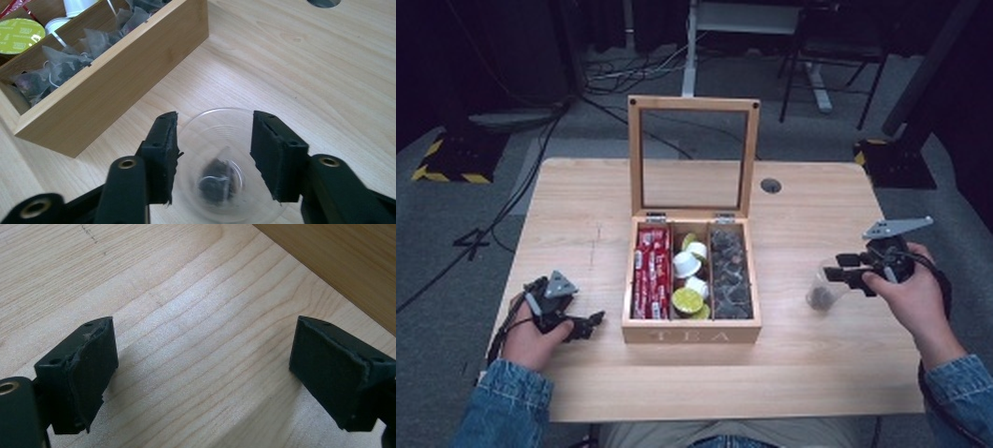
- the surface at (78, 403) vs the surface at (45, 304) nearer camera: The surface at (78, 403)
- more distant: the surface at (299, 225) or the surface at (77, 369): The surface at (299, 225)
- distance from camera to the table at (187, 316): 11.0 cm
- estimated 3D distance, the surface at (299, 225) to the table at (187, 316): 7.2 cm
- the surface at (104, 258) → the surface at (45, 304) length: 3.9 cm
